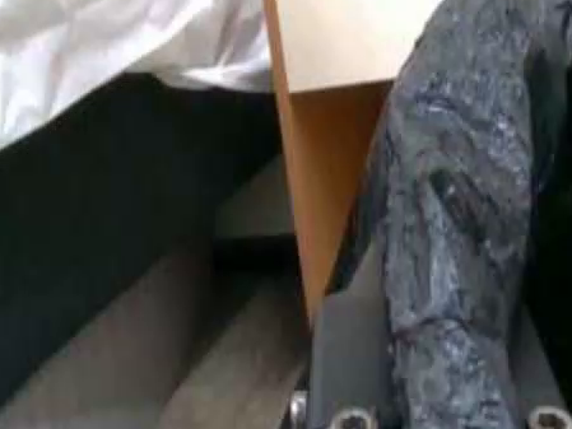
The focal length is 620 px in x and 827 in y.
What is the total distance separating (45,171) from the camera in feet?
1.486

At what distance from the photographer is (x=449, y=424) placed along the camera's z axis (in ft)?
0.285

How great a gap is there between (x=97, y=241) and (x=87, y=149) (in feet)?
0.184

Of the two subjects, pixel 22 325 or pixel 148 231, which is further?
pixel 148 231

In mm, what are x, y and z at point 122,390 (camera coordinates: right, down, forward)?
(-164, 135, 646)

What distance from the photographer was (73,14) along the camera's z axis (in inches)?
15.94

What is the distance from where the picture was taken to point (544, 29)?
0.415ft

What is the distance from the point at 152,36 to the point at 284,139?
187mm

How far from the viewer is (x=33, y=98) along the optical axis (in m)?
0.392

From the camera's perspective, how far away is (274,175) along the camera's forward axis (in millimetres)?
1004

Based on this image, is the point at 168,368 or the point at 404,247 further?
the point at 168,368

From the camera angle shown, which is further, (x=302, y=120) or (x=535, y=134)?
(x=302, y=120)

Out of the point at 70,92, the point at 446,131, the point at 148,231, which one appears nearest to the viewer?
the point at 446,131

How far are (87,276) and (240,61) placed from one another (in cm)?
23.2

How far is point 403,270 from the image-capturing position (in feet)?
0.343

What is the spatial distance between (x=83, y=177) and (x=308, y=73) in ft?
0.708

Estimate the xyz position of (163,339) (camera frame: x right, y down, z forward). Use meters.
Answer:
(-0.146, 0.116, 0.773)

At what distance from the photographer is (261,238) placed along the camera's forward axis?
103.9cm

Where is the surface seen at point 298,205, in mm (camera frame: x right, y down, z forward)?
(15, -6, 634)

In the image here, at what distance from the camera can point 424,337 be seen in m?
0.096

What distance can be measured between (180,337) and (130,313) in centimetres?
16.3

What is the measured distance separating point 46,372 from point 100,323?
0.318ft

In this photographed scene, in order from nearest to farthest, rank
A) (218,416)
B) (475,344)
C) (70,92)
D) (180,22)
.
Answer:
1. (475,344)
2. (70,92)
3. (180,22)
4. (218,416)
